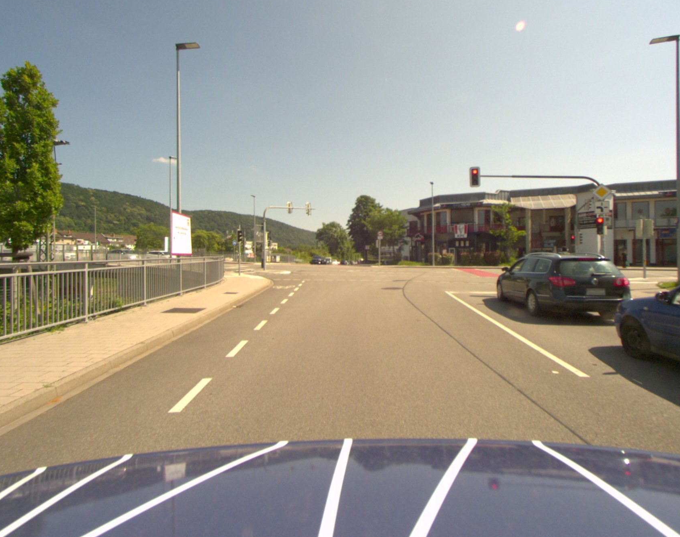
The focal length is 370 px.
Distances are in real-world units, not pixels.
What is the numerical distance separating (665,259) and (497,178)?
104 ft

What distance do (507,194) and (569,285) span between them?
138ft

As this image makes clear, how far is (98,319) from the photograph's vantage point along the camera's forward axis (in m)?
8.42

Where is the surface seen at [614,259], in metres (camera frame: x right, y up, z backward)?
(28.38, 0.95, -37.09)

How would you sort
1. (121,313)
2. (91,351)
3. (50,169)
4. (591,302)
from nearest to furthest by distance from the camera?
(91,351), (591,302), (50,169), (121,313)

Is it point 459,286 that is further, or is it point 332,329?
point 459,286

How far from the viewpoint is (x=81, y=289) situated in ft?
25.9

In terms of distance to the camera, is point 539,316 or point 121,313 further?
point 121,313

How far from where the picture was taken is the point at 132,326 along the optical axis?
8.34 m

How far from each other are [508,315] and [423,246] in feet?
137

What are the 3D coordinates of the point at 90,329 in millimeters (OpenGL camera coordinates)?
(-5299, -1276, -8007)

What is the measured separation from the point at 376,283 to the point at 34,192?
549 inches

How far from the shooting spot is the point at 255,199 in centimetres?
5065

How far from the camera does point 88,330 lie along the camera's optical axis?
7884 millimetres

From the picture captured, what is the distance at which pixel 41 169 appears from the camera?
7.79 m

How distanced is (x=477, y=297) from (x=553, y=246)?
1294 inches

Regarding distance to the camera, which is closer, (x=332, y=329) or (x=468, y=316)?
(x=332, y=329)

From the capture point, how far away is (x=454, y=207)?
4390cm

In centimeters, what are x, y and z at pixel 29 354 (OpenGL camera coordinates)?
(-495, -137, -606)

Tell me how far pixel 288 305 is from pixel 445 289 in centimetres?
741

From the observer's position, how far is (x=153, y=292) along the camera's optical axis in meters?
11.0

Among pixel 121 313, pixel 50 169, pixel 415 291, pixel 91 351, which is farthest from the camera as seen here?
pixel 415 291

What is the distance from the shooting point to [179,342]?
7.42 m
